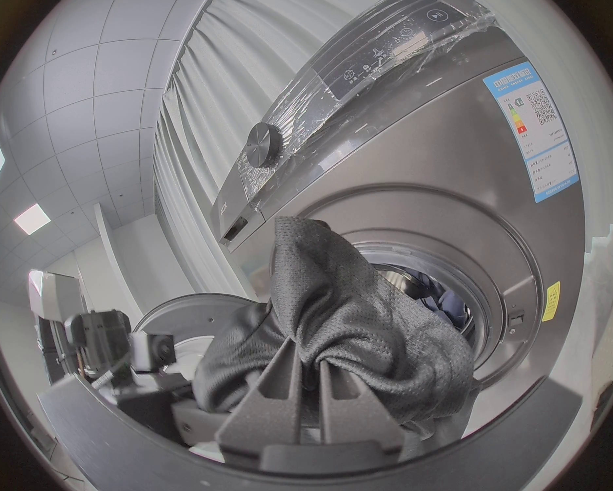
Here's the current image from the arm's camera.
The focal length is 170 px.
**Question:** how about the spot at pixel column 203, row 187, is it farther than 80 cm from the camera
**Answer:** yep

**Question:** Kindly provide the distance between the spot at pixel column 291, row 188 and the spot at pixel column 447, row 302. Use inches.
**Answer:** 18.7 in

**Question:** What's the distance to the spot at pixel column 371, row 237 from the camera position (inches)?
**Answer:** 7.5 in

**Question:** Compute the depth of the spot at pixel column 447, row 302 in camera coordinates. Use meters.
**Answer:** 0.359 m

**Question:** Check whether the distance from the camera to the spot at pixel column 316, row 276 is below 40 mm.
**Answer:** nope

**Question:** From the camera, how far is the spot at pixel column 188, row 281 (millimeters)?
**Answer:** 3097 mm

